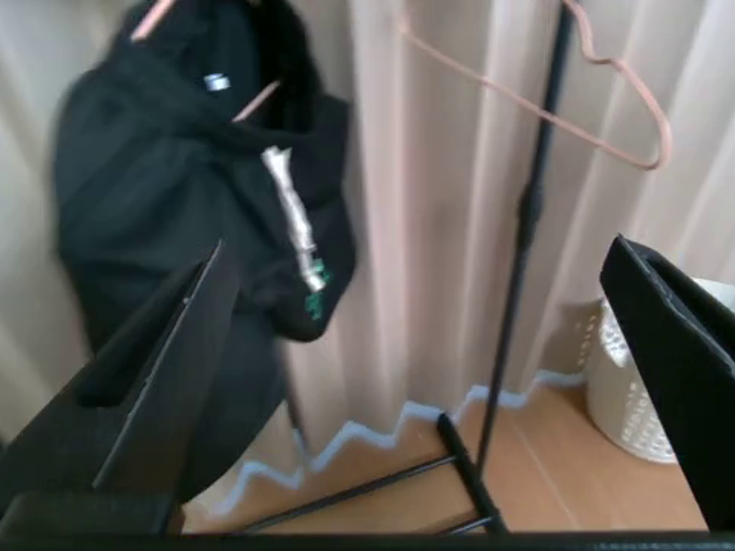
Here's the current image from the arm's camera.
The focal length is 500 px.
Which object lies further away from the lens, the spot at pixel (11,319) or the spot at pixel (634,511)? Depth comparison of the spot at pixel (11,319) and the spot at pixel (634,511): the farther is the spot at pixel (634,511).
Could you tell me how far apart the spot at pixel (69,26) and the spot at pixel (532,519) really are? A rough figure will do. Measured in 3D, the distance from the spot at pixel (69,26) to the spot at pixel (532,519) is 1216 millimetres.
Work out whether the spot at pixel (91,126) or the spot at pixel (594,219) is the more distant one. Comparing how far the spot at pixel (91,126) and the spot at pixel (594,219) are from the camera, the farther is the spot at pixel (594,219).
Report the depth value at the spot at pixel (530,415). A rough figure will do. The depth at the spot at pixel (530,415) is 1320 millimetres.
